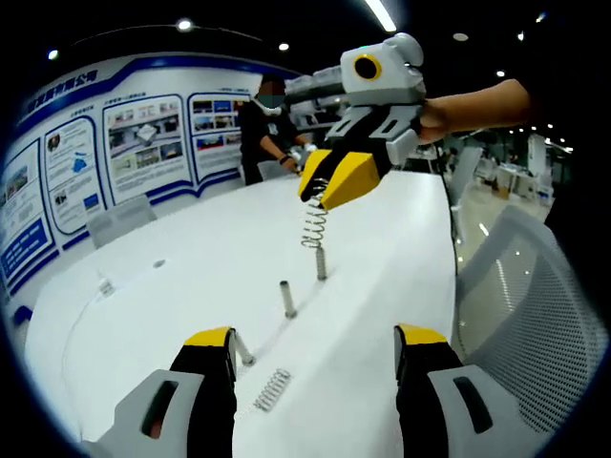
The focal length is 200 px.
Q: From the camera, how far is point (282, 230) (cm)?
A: 54.4
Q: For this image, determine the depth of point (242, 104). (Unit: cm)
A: 220.2
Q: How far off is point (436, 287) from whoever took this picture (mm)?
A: 276
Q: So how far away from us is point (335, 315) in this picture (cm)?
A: 25.9
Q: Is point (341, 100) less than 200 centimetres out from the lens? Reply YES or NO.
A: NO.
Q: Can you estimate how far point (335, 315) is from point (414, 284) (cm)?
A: 14.3
